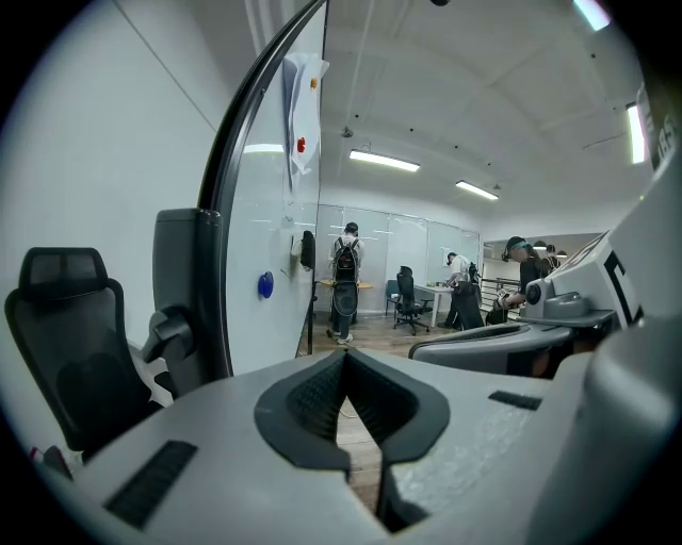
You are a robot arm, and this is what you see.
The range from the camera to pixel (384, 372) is 0.07 metres.
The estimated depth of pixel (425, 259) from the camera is 3.48 metres.
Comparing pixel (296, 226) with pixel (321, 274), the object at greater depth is pixel (321, 274).
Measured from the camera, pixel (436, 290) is 2.81 metres away.
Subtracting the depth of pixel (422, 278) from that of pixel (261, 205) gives -3.35 metres.
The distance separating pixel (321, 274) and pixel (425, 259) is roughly 2.40 metres.
